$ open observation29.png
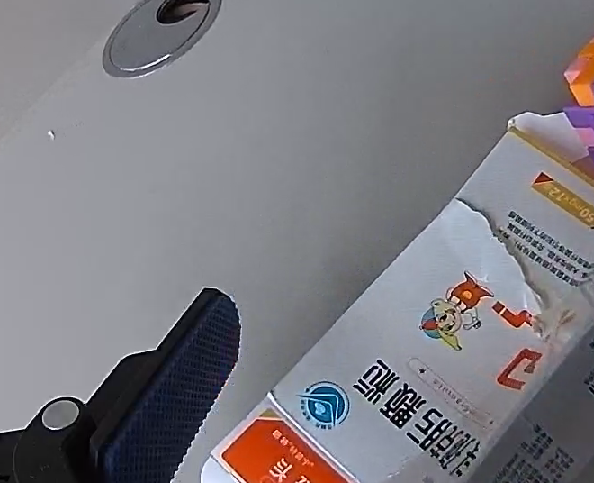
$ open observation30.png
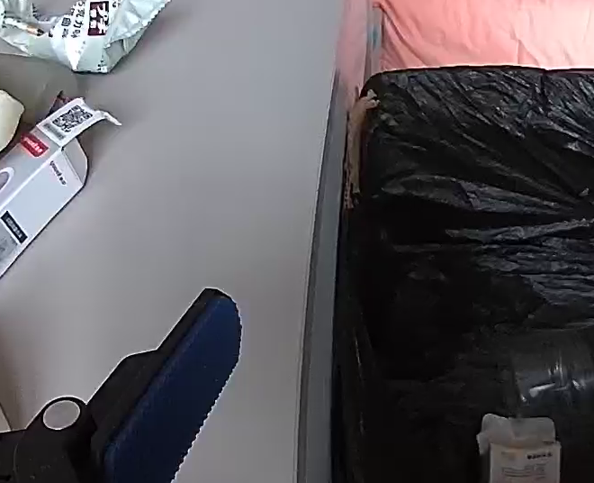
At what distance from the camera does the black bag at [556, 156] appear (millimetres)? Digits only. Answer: 402
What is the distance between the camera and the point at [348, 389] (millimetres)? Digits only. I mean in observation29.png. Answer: 122
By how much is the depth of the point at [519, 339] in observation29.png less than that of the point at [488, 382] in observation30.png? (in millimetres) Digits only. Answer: 325
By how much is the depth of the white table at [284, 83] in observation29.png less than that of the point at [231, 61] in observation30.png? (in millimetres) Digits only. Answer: 82
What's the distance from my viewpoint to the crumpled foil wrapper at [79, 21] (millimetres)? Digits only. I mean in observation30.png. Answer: 280
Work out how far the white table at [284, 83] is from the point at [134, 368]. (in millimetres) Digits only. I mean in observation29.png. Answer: 131
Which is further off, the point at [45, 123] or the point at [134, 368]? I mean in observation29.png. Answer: point at [45, 123]
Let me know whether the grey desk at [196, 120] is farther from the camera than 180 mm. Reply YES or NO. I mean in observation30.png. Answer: YES
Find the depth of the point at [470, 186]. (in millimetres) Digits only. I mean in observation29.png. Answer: 124
